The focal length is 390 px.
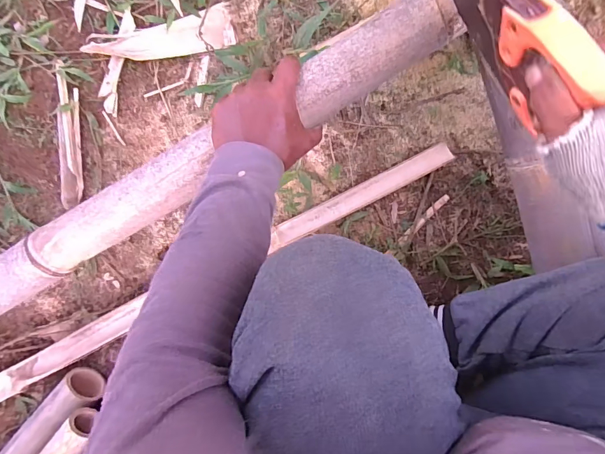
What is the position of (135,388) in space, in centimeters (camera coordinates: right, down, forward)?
(-9.6, 9.3, 23.4)

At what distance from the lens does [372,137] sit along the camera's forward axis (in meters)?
0.59

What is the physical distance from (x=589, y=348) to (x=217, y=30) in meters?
0.63

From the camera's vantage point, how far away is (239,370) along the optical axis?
24.7cm

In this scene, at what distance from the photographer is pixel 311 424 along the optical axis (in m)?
0.22

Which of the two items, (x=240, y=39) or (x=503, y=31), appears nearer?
(x=503, y=31)

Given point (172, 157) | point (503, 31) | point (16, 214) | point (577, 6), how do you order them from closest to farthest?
point (503, 31) < point (172, 157) < point (577, 6) < point (16, 214)

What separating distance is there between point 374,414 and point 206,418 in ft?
0.30

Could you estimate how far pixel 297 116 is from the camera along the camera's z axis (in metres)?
0.42

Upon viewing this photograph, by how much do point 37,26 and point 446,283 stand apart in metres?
0.75

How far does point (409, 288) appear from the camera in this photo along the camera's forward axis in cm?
23.9

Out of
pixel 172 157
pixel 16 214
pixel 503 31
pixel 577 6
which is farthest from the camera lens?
pixel 16 214

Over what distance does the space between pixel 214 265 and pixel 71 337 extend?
1.525 feet

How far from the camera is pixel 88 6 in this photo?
0.62 metres

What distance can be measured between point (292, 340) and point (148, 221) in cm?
33.3

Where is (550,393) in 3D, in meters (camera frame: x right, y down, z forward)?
(0.249, 0.166, 0.395)

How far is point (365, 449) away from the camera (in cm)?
22.6

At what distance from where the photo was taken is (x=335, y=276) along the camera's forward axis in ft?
0.76

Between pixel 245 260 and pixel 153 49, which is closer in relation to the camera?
pixel 245 260

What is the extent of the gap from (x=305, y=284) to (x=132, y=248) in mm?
482

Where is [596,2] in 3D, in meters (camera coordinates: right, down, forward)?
(0.415, -0.318, 0.535)

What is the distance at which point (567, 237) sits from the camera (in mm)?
453

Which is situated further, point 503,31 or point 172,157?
point 172,157
